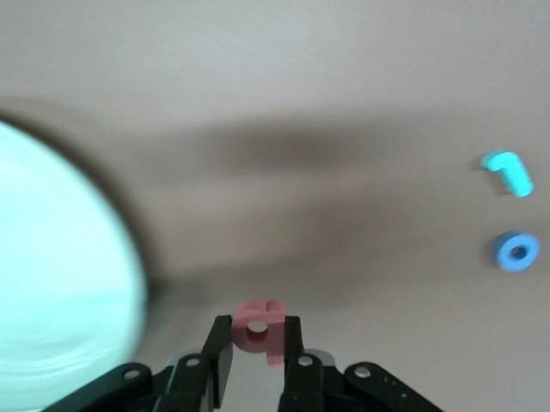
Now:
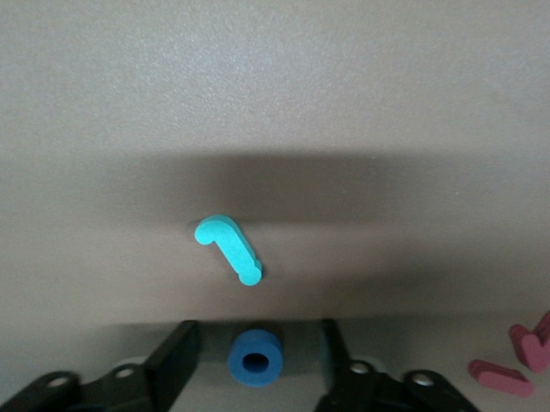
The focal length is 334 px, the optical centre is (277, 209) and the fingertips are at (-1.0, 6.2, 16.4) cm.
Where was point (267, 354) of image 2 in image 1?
[527, 246]
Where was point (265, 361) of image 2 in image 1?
[526, 251]
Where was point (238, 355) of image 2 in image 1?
[505, 250]
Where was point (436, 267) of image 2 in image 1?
out of view
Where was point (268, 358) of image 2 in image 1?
[528, 248]
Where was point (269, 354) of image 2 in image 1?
[531, 244]
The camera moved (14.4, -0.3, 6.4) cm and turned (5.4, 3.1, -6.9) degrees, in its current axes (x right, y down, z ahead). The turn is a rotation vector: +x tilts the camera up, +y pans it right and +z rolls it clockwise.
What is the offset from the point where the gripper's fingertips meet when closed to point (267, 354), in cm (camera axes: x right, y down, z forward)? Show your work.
In image 1: (527, 246)
Lens distortion: small
Corrected for the turn = (527, 246) rotated by (-5.4, -3.1, 6.9) degrees = (496, 305)
Shift in x = 496 - 267 = 229 px
Pixels from centre = 496 - 277 = 219 px
Depth = (focal length * move right - pixels from centre * move ahead) / shift = (334 * 14.4 - 219 * 6.4) / 229 = (4809.6 - 1401.6) / 229 = 3408 / 229 = 14.9 cm
Right of the camera = (x - centre x) * depth / focal length = (267 - 277) * 14.9 / 334 = -0.4 cm
Down from the camera = (y - centre y) * depth / focal length = (354 - 209) * 14.9 / 334 = 6.5 cm
From the fingertips = (right, down, depth) - fingertips = (-0.4, 6.5, 14.9) - (-1.0, 6.2, 16.4) = (0.6, 0.3, -1.5) cm
Is that point where the fingertips would close? yes
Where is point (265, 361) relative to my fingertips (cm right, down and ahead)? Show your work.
In image 1: (526, 251)
Lens distortion: small
Corrected for the turn = (526, 251) rotated by (-5.4, -3.1, 6.9) degrees = (495, 309)
Shift in x = 495 - 265 = 230 px
Pixels from centre = 495 - 277 = 218 px
Depth = (focal length * move right - pixels from centre * move ahead) / shift = (334 * 14.4 - 218 * 6.4) / 230 = (4809.6 - 1395.2) / 230 = 3414.4 / 230 = 14.8 cm
Right of the camera = (x - centre x) * depth / focal length = (265 - 277) * 14.8 / 334 = -0.5 cm
Down from the camera = (y - centre y) * depth / focal length = (361 - 209) * 14.8 / 334 = 6.7 cm
From the fingertips = (right, down, depth) - fingertips = (-0.5, 6.7, 14.8) - (-1.0, 6.2, 16.4) = (0.5, 0.5, -1.6) cm
Is that point where the fingertips would close? yes
